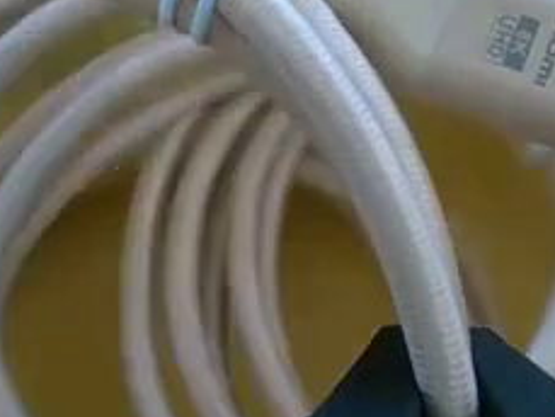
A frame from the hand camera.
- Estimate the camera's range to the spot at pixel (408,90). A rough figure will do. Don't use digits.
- ten centimetres
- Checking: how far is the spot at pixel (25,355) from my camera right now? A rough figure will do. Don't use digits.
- eighteen centimetres
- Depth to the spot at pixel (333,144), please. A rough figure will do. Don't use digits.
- nine centimetres
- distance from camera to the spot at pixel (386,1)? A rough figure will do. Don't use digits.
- ten centimetres
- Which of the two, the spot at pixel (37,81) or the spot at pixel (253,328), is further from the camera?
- the spot at pixel (37,81)
